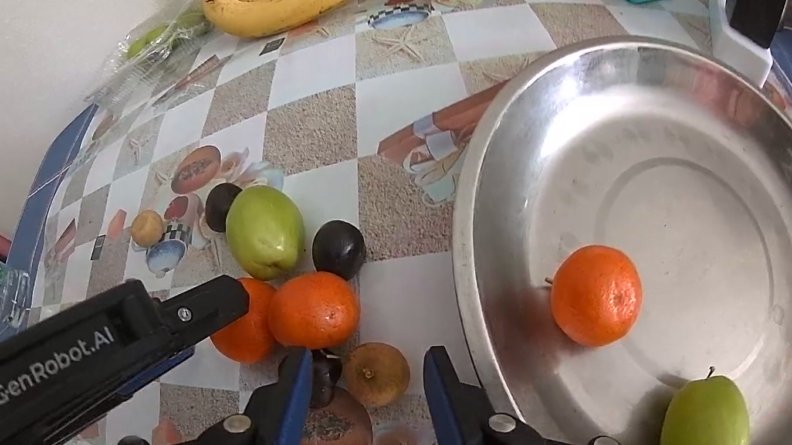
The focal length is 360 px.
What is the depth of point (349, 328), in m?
0.141
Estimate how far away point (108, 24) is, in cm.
34.6
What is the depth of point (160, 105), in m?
0.311
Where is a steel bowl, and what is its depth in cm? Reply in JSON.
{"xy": [641, 148], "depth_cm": 13.8}
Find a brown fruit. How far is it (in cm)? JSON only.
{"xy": [377, 373], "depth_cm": 13.0}
